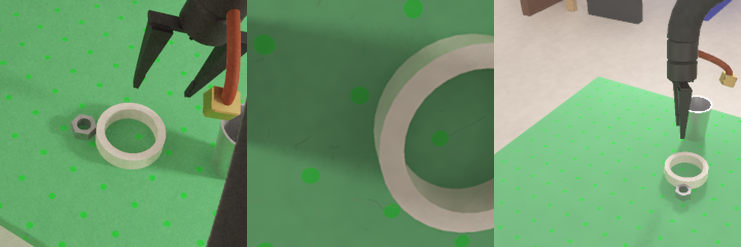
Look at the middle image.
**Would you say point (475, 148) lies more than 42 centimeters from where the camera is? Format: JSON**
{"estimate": false}

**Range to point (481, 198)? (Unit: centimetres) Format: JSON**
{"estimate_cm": 21.8}

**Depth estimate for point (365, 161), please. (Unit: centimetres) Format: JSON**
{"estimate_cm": 21.7}

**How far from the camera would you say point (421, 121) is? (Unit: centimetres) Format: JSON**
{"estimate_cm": 21.2}

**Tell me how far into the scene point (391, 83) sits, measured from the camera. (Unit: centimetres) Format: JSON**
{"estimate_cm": 19.6}

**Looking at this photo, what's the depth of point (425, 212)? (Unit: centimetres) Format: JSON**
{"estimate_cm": 20.4}

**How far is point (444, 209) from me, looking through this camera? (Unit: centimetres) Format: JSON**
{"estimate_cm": 20.5}

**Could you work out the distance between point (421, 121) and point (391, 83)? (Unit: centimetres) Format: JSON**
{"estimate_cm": 2.9}

